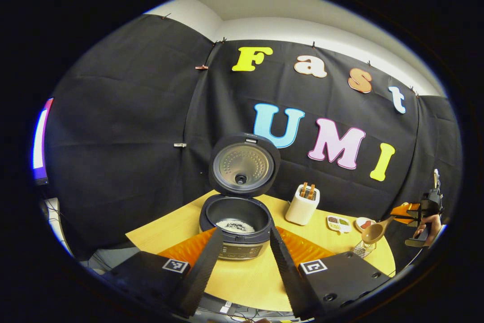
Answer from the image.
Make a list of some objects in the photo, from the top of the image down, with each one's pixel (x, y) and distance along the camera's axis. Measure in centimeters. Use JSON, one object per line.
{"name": "colorful letter cutout", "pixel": [314, 66], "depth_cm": 72.6}
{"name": "colorful letter cutout", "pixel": [265, 112], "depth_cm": 90.2}
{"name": "colorful letter cutout", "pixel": [328, 137], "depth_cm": 81.5}
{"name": "black rice cooker", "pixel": [244, 167], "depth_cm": 48.9}
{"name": "white divided plate", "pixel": [343, 224], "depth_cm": 61.8}

